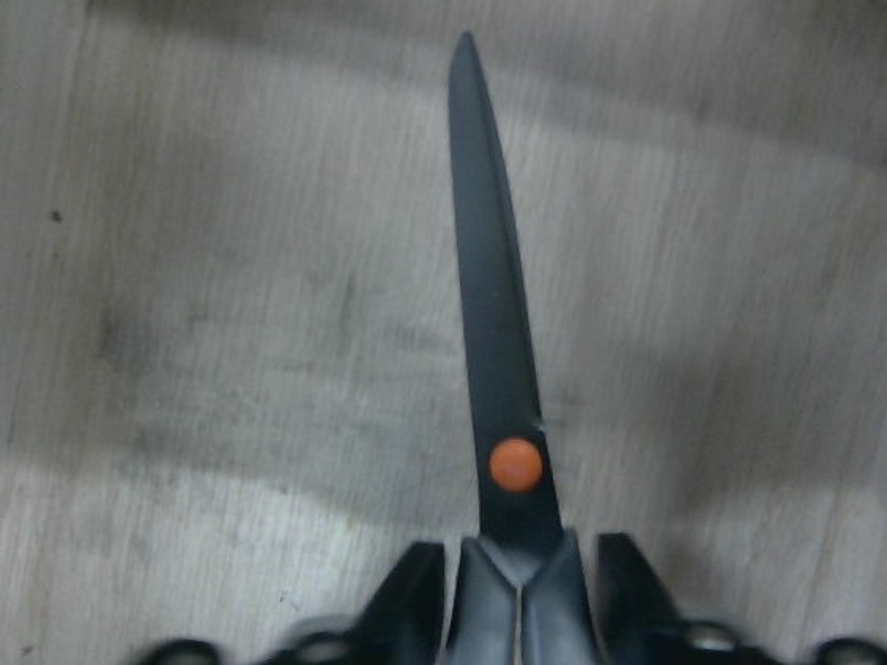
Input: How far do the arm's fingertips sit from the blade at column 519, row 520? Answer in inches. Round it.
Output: About 1 in straight-line.
